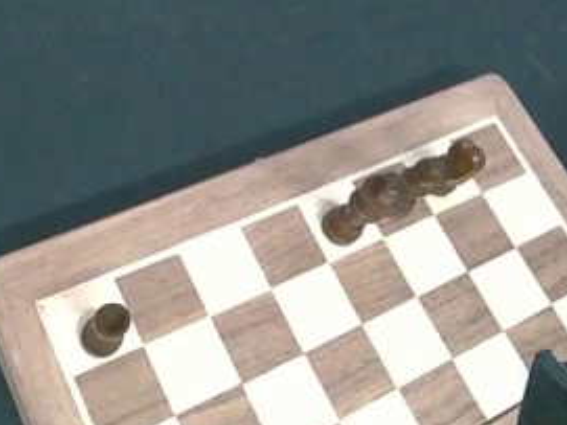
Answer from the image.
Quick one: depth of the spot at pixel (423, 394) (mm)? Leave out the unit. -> 366
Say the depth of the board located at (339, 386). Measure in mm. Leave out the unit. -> 355
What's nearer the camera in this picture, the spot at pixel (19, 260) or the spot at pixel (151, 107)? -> spot at pixel (19, 260)
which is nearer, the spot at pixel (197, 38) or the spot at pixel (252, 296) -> spot at pixel (252, 296)
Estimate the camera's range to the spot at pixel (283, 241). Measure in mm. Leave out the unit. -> 370
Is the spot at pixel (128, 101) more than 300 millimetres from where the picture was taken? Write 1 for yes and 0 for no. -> 1
